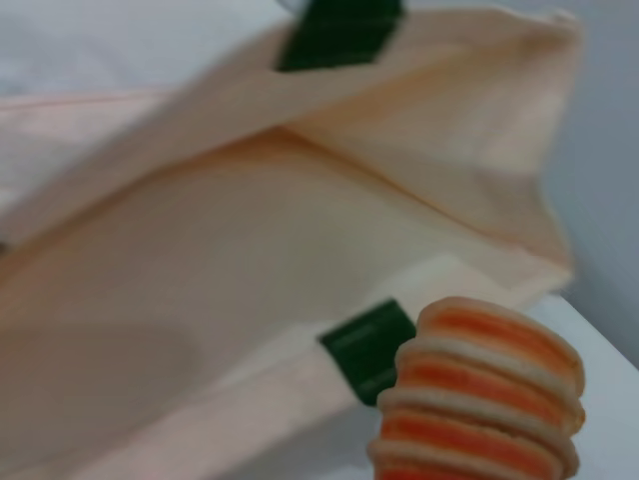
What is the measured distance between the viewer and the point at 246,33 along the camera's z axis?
1.628 feet

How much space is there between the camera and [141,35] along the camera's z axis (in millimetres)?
462

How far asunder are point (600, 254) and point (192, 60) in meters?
0.318

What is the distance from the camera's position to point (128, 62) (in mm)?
437

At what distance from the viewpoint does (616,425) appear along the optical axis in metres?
0.333

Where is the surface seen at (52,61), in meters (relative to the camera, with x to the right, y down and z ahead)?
(-0.189, -0.124, 0.422)

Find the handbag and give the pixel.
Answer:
[250, 249]

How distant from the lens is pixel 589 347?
0.365 metres

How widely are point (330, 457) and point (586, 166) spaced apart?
0.238 m

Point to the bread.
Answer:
(478, 391)

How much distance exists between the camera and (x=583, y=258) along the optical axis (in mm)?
403

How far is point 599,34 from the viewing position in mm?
350

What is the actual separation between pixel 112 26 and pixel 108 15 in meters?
0.016

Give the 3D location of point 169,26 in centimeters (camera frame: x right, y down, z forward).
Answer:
(-12.3, -16.8, 47.7)

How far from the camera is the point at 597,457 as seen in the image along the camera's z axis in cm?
31.9

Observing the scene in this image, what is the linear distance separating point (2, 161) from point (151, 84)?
11.3 centimetres
